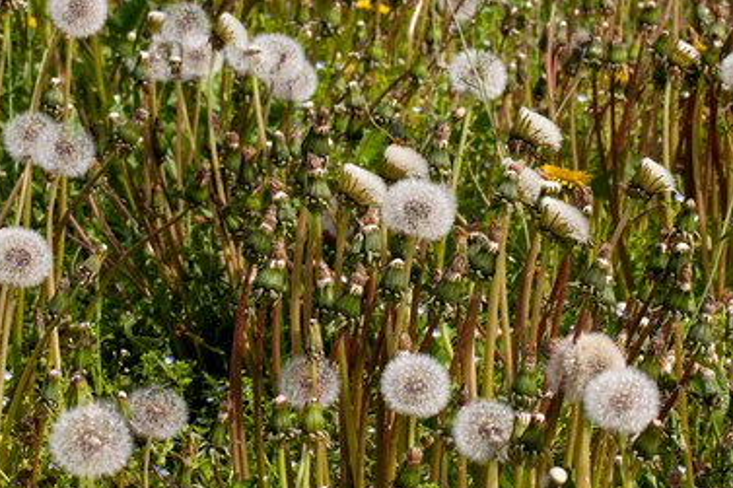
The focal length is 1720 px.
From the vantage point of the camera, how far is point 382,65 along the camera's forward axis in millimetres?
3725

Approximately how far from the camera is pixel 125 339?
3.08m

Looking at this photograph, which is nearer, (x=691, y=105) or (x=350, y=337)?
(x=350, y=337)

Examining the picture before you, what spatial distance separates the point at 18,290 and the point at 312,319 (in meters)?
0.76

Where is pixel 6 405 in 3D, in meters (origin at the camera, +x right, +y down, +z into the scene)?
(-0.58, 0.26, 2.79)

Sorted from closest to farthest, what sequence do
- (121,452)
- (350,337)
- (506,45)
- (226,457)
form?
(121,452) < (350,337) < (226,457) < (506,45)

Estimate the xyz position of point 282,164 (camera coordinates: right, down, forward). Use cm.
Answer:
(-12, -11, 245)

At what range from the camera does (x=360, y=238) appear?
2.11 meters

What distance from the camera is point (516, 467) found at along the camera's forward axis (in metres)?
1.85

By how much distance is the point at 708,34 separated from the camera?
2.89 metres

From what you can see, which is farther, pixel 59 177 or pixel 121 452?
pixel 59 177

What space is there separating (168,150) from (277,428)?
1.49 m

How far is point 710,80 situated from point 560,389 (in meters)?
1.05

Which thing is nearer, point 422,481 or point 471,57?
point 422,481

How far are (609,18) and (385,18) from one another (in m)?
0.89

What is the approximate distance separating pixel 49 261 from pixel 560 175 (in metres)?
0.87

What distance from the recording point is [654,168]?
2133 millimetres

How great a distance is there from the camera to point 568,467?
2069 mm

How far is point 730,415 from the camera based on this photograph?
84.7 inches

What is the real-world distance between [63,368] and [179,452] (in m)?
0.23

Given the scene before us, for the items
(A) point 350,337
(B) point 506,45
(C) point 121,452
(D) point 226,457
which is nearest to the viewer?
(C) point 121,452

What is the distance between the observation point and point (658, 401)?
5.99 feet

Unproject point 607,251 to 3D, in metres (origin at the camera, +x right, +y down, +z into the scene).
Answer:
(0.30, 0.01, 2.11)
